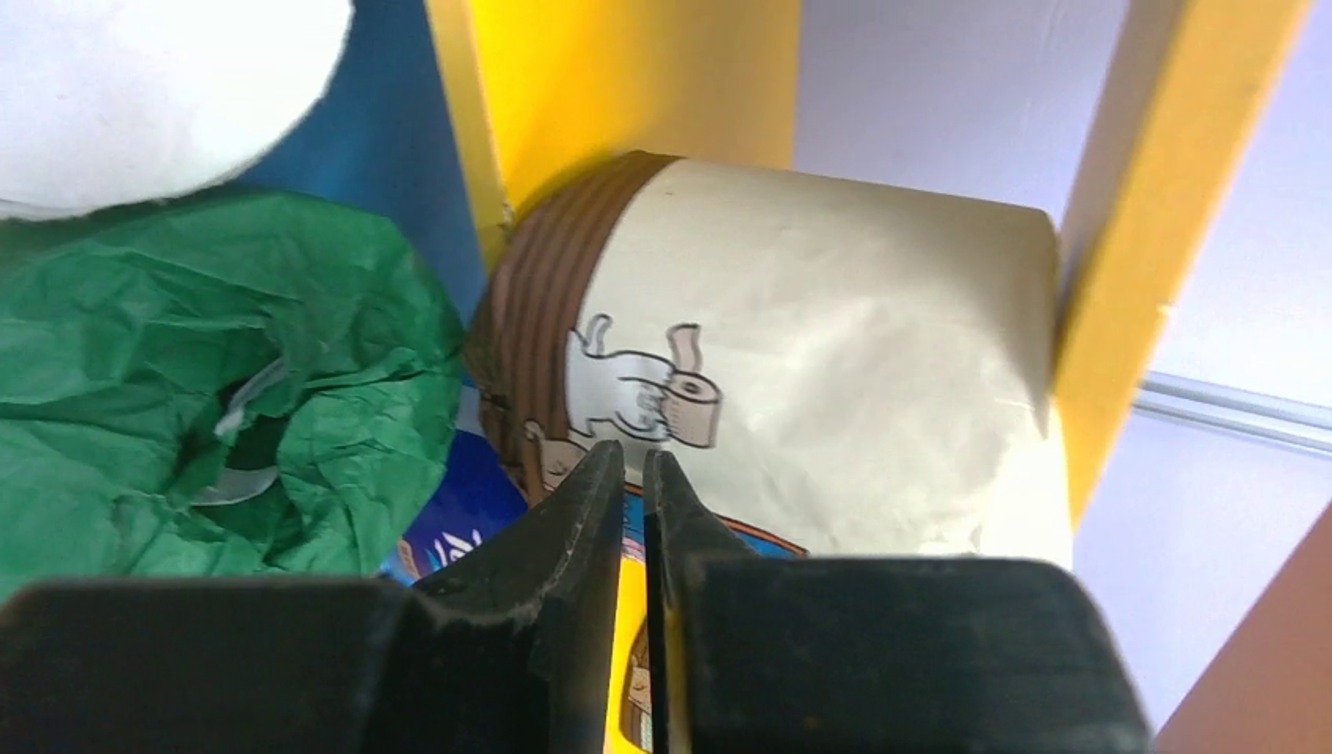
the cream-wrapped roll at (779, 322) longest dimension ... 12.4 centimetres.
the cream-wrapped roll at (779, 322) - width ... 8.0 centimetres.
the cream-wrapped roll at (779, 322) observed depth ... 13.2 centimetres.
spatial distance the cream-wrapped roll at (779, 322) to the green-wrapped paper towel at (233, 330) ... 10.8 centimetres.
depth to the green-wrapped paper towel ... 13.2 centimetres.
